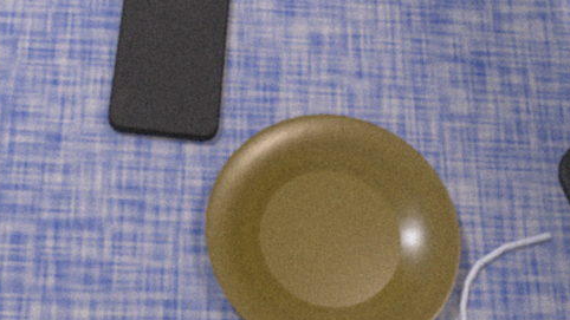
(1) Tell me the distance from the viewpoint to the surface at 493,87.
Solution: Approx. 71.3 centimetres
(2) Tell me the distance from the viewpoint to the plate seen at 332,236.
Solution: Approx. 64.8 centimetres
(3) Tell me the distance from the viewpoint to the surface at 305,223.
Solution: Approx. 64.9 centimetres
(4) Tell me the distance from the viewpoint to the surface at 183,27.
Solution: Approx. 68.4 centimetres
